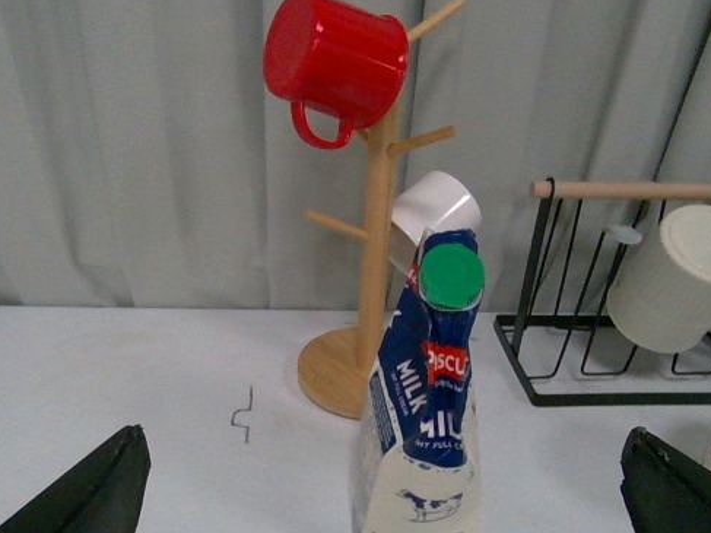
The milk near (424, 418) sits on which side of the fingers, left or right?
Right.

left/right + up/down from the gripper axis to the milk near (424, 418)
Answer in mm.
37 mm right, 101 mm down.

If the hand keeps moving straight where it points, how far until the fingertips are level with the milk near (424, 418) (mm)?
122 mm.

